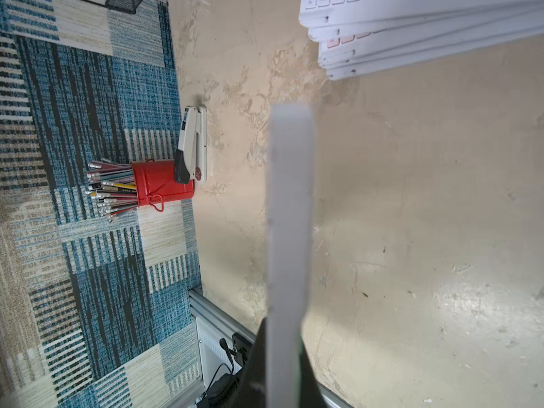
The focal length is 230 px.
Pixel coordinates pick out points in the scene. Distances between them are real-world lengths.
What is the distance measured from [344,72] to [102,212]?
536 millimetres

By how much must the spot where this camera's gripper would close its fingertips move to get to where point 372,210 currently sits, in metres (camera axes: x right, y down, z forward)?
(0.117, -0.042, 0.176)

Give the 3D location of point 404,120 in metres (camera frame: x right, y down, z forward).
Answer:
(0.136, -0.080, 0.231)

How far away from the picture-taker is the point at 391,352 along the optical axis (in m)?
0.286

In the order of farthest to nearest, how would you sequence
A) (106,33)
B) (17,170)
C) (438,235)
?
(106,33) > (17,170) > (438,235)

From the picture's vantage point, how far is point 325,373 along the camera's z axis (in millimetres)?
369

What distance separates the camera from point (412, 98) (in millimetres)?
222

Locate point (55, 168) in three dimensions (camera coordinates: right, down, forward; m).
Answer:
(-0.427, -0.065, 0.460)

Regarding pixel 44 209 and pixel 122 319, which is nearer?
pixel 44 209

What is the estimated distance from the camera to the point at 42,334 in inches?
18.65

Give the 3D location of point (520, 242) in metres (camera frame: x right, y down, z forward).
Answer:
(0.210, 0.030, 0.189)

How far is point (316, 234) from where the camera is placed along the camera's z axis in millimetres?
335

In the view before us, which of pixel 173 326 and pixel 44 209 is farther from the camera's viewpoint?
pixel 173 326

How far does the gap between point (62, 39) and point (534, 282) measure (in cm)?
76.4

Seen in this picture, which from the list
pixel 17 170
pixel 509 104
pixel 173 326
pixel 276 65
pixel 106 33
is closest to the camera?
pixel 509 104

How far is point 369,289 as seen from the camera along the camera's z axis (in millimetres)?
292

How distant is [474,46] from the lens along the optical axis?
0.184 meters

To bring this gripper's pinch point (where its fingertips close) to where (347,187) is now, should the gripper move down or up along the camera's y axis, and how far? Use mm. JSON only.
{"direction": "up", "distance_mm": 69}

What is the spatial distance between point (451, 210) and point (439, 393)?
196 mm

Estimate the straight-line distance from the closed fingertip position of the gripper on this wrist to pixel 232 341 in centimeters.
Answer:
54.5

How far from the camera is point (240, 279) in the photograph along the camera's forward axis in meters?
0.495

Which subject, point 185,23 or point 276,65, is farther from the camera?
point 185,23

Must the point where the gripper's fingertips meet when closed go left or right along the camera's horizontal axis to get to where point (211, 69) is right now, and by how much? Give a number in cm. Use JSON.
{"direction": "left", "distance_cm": 11.7}

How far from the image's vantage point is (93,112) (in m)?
0.492

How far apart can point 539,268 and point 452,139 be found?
120 millimetres

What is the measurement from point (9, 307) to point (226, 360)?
451 millimetres

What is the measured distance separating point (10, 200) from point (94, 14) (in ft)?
1.238
